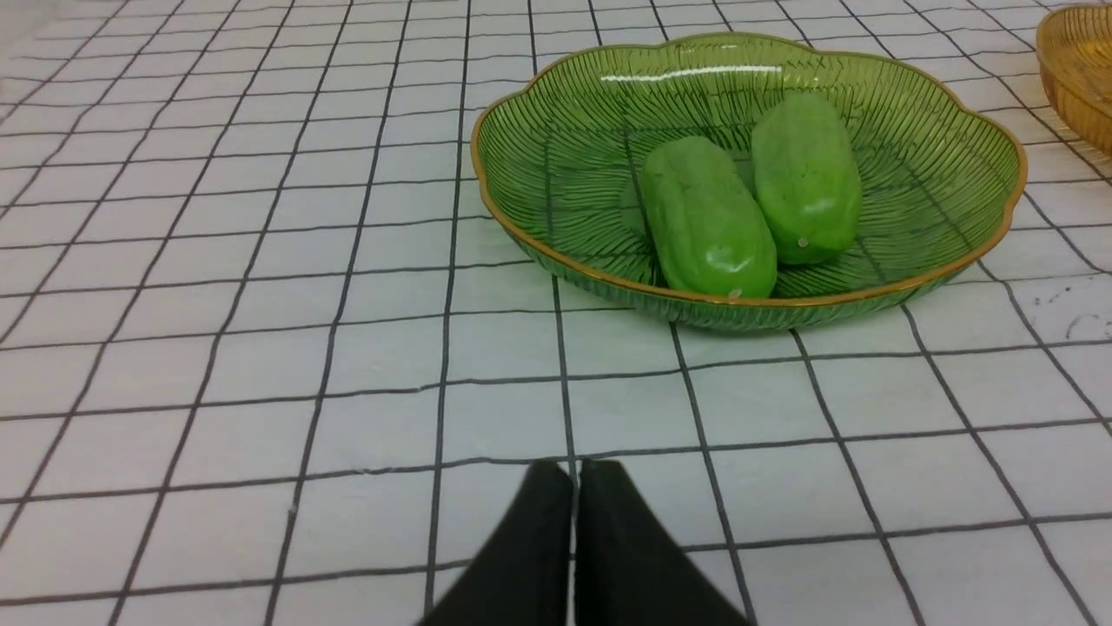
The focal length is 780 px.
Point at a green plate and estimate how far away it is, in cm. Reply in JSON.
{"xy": [619, 98], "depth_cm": 45.3}
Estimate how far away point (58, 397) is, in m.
0.313
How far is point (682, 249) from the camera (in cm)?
30.5
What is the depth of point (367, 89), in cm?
51.6
